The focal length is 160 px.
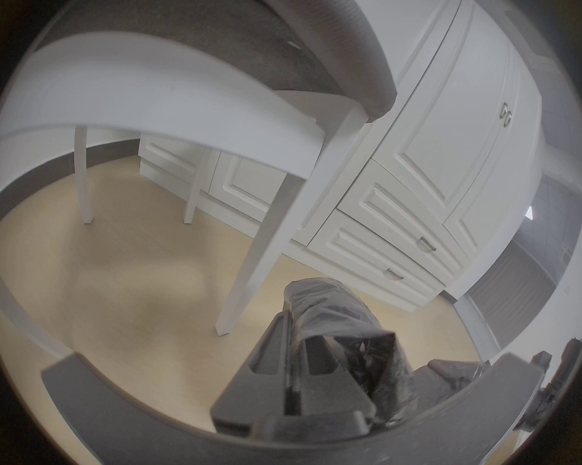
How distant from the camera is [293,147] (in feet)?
0.297

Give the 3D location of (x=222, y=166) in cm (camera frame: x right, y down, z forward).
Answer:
(-21.9, -21.5, 45.8)

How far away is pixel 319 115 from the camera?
10.4cm

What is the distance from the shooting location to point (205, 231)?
1.595 feet

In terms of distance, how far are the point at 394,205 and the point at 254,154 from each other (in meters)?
0.513

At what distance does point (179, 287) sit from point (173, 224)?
22.8cm

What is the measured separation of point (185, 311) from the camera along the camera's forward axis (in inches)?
10.81

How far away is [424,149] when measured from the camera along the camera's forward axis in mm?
349

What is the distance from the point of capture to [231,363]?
244 mm

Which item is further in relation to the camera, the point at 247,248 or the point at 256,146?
the point at 247,248

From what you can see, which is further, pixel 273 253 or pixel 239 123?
pixel 273 253

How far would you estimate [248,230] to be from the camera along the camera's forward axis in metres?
0.571

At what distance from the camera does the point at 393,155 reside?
379 mm

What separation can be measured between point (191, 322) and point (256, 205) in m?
0.384

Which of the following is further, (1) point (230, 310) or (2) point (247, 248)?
(2) point (247, 248)

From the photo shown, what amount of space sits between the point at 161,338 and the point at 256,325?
21.0cm

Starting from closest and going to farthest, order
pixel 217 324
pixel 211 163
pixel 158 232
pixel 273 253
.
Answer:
pixel 273 253, pixel 217 324, pixel 158 232, pixel 211 163

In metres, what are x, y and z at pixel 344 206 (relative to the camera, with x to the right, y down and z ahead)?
(0.169, -0.084, 0.475)

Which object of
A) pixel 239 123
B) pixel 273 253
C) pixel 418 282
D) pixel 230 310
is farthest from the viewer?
pixel 418 282

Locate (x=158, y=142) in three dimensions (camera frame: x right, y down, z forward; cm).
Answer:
(-48.9, -33.8, 42.5)

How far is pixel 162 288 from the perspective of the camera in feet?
0.910

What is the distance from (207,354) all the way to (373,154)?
2.060ft

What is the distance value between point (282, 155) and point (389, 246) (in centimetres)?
57.9
